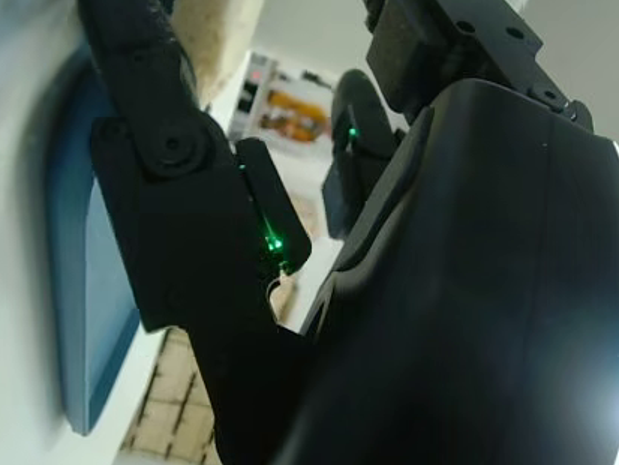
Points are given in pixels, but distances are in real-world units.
Distance (point (110, 39), point (81, 390)):
180 mm
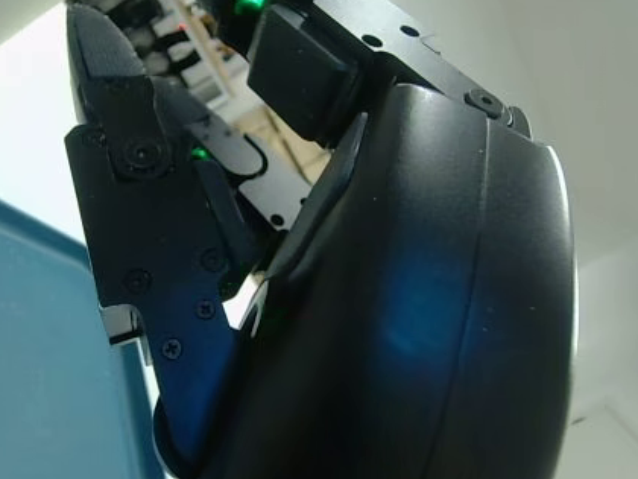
Distance (point (53, 469), point (622, 361)):
4397 mm
